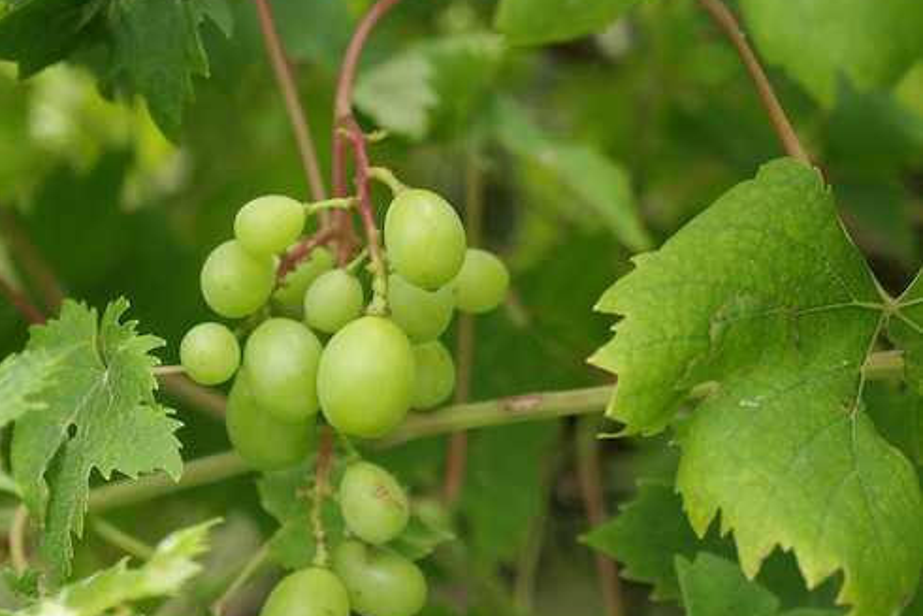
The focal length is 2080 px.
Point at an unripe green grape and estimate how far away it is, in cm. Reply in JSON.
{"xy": [366, 377], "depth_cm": 33.0}
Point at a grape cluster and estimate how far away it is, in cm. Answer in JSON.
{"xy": [338, 379], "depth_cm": 33.1}
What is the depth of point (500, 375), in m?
0.516
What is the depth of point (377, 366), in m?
0.330
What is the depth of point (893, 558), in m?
0.321
